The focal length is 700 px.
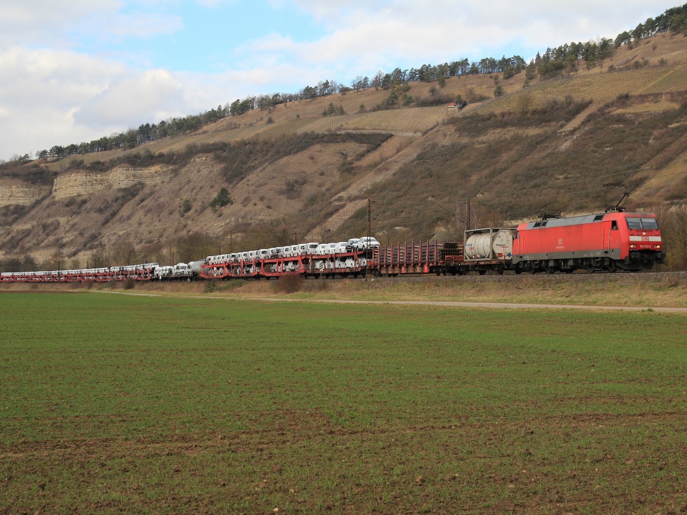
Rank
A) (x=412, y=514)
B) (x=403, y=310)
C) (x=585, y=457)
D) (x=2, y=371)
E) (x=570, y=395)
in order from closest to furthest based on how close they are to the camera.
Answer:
(x=412, y=514) → (x=585, y=457) → (x=570, y=395) → (x=2, y=371) → (x=403, y=310)

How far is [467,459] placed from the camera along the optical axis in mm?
9829

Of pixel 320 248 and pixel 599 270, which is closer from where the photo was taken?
pixel 599 270

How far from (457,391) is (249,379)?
4.86m

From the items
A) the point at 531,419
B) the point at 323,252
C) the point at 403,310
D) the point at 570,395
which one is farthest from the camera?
the point at 323,252

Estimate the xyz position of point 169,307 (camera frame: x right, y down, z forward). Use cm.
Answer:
(-1321, 378, 5273)

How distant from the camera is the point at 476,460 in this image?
9815 mm

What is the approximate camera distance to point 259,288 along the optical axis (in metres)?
75.0

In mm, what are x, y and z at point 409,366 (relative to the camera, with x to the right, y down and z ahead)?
(1739, 2906, 18525)

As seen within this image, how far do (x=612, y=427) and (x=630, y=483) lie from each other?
286 centimetres

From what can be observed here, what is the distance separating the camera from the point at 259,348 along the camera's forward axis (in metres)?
23.0

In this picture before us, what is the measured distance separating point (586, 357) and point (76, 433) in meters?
14.3

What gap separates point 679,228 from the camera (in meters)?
49.0

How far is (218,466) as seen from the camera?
9.52 meters

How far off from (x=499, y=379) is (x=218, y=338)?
1322cm

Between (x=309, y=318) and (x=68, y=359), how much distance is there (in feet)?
62.4

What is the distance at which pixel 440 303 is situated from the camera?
149 feet

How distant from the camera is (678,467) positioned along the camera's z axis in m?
9.47

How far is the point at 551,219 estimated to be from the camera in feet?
155

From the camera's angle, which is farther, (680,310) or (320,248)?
(320,248)

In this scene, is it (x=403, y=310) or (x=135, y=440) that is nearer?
(x=135, y=440)

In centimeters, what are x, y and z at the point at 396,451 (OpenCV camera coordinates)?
(78, 285, 1026)

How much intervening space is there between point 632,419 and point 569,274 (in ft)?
108
